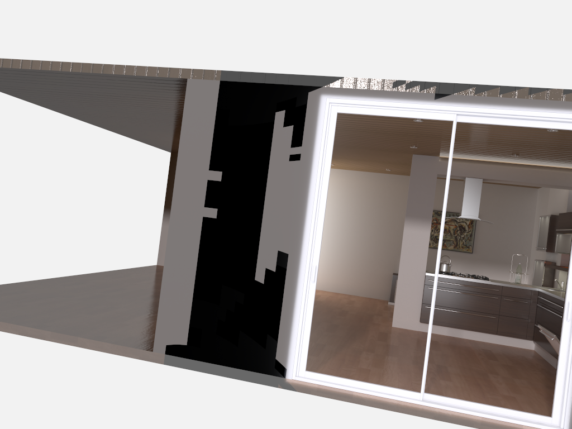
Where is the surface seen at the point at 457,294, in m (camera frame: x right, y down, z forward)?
(2.57, 1.20, 7.42)

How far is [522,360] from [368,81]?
14.4ft

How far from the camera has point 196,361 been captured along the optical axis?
4736mm

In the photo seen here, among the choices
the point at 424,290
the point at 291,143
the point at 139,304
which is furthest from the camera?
the point at 424,290

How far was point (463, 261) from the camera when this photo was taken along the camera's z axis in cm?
1027

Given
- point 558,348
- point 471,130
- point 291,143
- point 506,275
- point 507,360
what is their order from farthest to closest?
point 506,275, point 507,360, point 471,130, point 558,348, point 291,143

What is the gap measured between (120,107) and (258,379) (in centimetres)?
426

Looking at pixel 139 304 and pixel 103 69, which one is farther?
pixel 139 304

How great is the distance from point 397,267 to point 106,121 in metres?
6.44

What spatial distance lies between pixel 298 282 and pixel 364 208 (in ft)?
21.2

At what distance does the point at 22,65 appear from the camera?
17.4ft

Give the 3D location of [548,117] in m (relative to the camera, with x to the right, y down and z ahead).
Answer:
(2.19, -0.81, 4.13)

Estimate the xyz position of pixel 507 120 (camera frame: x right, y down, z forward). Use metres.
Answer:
(1.90, -0.80, 4.25)

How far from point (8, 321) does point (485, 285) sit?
6.26m

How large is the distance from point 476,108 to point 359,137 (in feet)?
8.71

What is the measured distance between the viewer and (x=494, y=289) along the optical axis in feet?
24.0

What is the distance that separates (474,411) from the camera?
4.17 meters

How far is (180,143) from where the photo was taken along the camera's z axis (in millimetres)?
4862

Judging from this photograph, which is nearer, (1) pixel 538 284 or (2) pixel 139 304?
(2) pixel 139 304

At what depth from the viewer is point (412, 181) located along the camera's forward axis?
7.70 metres

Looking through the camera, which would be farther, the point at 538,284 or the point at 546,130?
the point at 538,284

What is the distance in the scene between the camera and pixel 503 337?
732cm

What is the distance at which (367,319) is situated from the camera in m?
8.03
